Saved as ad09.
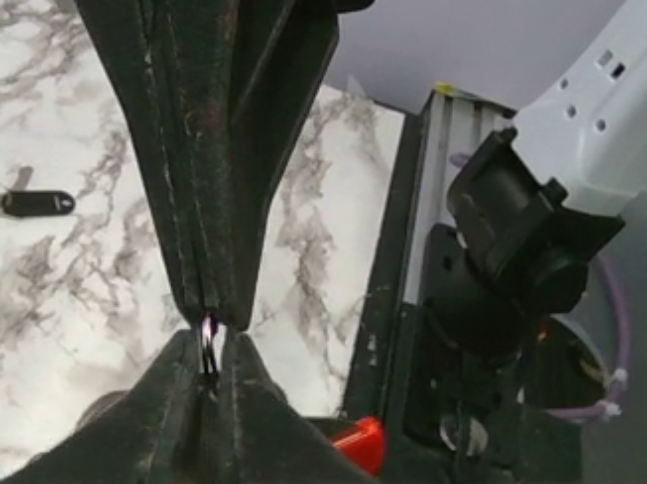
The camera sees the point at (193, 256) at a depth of 13.9 cm.
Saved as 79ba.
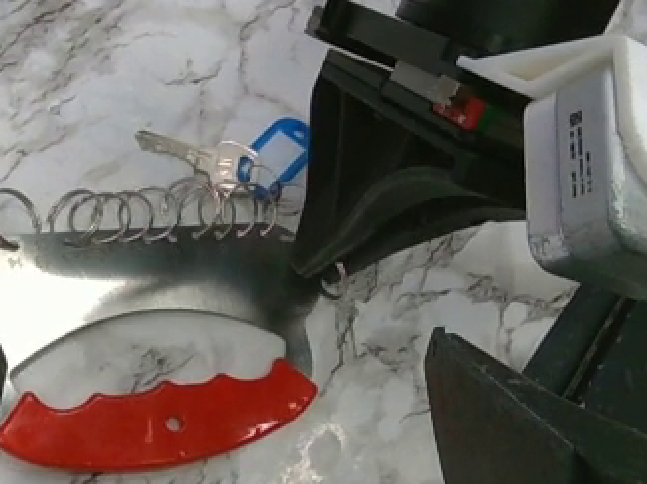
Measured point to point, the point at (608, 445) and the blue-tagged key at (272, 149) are 25.8 cm apart.
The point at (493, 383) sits 11.9 cm from the camera.
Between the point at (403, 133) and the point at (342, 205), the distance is 4.4 cm.
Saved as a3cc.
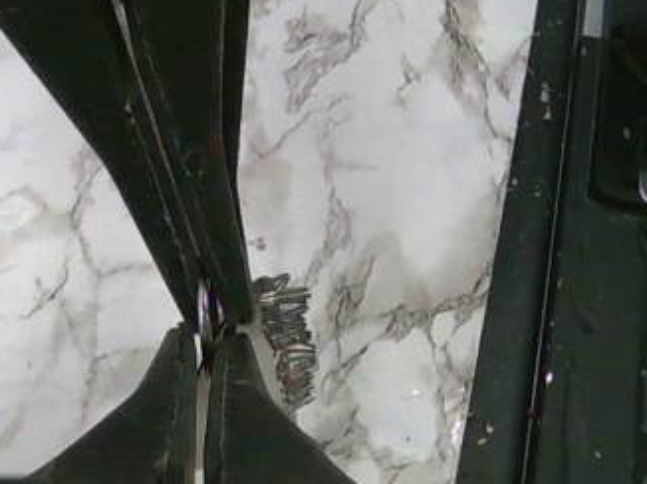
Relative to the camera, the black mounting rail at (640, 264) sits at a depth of 37.9 cm.
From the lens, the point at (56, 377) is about 32.5 cm away.
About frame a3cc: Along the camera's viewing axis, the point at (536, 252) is 38.1 cm out.
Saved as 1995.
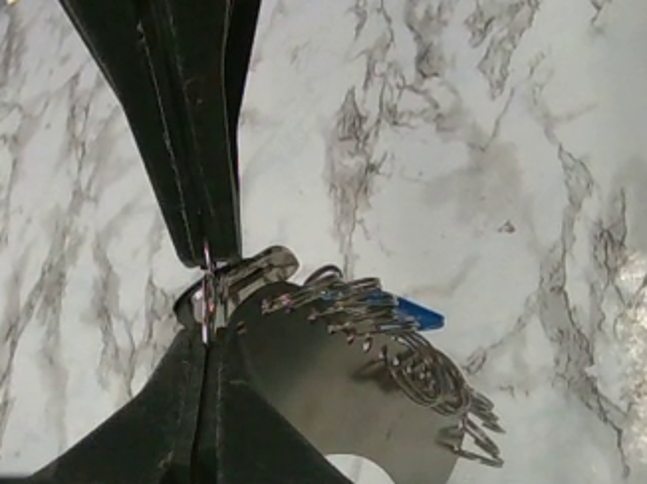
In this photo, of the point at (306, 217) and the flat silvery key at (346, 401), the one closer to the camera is the flat silvery key at (346, 401).
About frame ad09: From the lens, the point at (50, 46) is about 62.7 cm away.
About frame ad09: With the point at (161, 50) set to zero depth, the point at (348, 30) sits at 61.4 cm.
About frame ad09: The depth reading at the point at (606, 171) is 40.8 cm.
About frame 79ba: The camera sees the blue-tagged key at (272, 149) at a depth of 33.8 cm.
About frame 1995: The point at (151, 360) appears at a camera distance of 48.3 cm.
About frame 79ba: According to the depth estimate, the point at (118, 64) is 32.2 cm from the camera.
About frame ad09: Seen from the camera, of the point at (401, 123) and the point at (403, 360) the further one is the point at (401, 123).
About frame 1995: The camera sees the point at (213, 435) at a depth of 9.4 cm.
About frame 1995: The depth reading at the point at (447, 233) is 40.5 cm.
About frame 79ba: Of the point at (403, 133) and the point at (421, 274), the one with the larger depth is the point at (421, 274).
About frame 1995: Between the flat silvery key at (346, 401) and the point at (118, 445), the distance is 11.2 cm.
